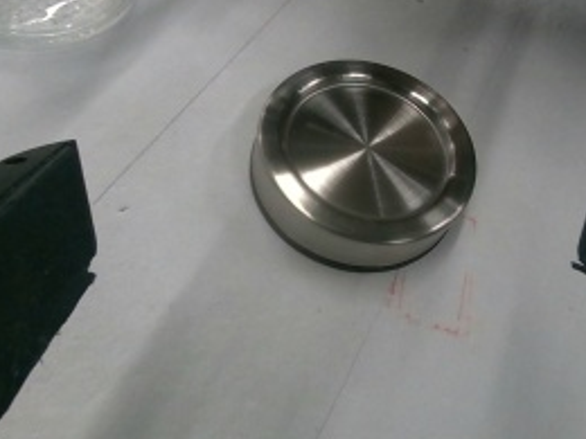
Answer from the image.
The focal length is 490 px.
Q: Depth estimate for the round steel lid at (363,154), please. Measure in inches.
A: approximately 6.1 in
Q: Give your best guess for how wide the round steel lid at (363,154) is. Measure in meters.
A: approximately 0.067 m
